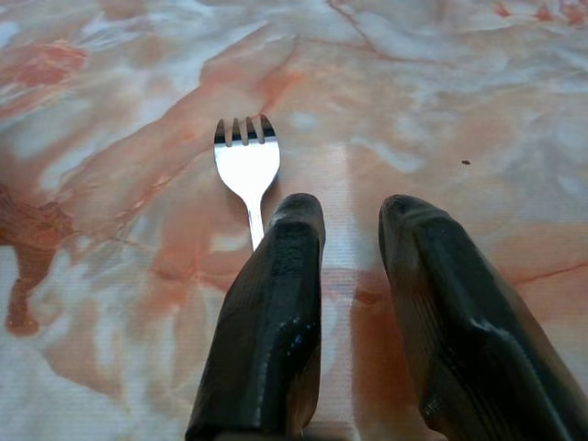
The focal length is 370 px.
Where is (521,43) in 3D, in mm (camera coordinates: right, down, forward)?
(131, -100, 213)

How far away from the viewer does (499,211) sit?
0.148m

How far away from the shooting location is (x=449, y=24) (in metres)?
0.226

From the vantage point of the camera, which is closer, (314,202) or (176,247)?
(314,202)

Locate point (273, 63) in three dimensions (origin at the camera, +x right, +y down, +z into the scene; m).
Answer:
(-0.013, -0.086, 0.208)

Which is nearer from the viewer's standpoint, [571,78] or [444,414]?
[444,414]

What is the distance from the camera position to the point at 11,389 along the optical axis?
0.362ft

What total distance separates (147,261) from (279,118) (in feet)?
0.293

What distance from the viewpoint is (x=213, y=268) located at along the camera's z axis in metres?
0.135

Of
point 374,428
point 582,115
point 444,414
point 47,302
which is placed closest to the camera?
point 444,414

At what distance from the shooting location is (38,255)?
0.137m

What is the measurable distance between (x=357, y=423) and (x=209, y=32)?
0.225 m

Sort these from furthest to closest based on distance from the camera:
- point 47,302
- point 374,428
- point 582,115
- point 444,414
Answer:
1. point 582,115
2. point 47,302
3. point 374,428
4. point 444,414

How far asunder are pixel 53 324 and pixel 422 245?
0.121 metres

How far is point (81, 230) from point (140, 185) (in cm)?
2.9

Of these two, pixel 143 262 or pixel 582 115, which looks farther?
pixel 582 115

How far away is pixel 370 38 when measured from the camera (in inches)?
8.63

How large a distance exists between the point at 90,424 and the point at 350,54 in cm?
20.5

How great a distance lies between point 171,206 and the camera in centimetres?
14.8

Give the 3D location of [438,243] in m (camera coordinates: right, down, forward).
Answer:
(0.026, 0.005, 0.068)

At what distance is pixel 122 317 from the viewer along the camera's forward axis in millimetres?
124

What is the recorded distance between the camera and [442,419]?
0.221 ft

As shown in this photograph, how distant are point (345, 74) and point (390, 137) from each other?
2.04 inches
